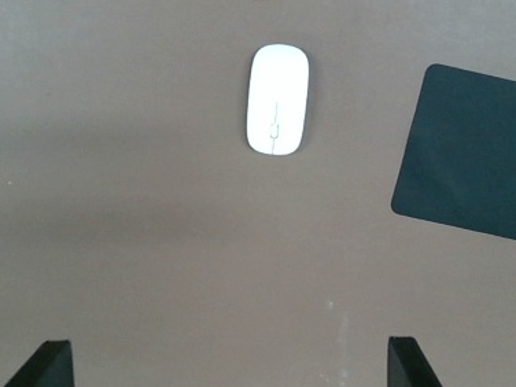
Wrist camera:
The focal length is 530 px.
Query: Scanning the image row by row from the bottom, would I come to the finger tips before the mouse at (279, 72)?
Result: Yes.
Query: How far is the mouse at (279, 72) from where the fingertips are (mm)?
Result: Something like 397mm.
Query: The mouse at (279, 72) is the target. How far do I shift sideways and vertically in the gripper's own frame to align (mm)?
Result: Move the gripper 23mm right and 105mm up.
